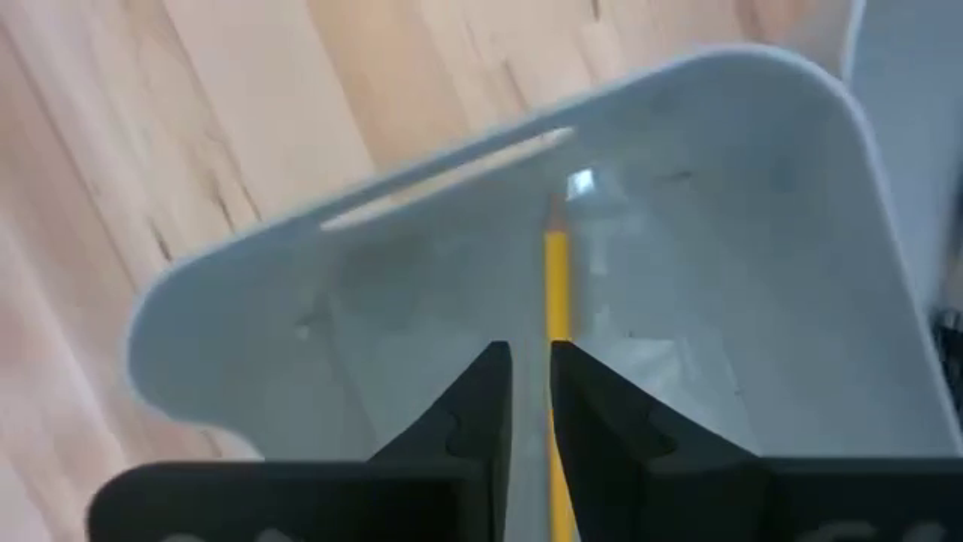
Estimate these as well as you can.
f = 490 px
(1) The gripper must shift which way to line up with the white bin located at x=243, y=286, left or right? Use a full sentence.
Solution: Relative to my fingers, the white bin located at x=243, y=286 is on my left.
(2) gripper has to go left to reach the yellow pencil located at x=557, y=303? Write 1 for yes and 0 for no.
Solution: 0
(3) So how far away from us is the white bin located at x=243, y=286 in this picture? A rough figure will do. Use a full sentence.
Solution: The photo places the white bin located at x=243, y=286 at a depth of 12 cm.
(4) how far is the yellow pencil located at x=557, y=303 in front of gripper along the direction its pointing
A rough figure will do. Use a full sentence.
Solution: The forward distance from the fingertips along the approach axis to the yellow pencil located at x=557, y=303 is 5 cm.
